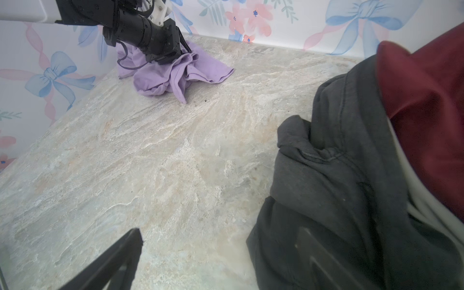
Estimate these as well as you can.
How far would the fingers have to move in a straight line to touch the lavender cloth located at (157, 79)?
Options: 23.5 centimetres | 40.2 centimetres
40.2 centimetres
how much to nudge the hand left or right for the dark grey garment located at (339, 179)
Options: 11.8 centimetres right | 11.8 centimetres left
11.8 centimetres right
Project the fingertip-to-dark grey garment located at (339, 179) vector onto the approach axis: how long is it?
Options: 3.5 centimetres | 6.3 centimetres | 1.9 centimetres
6.3 centimetres
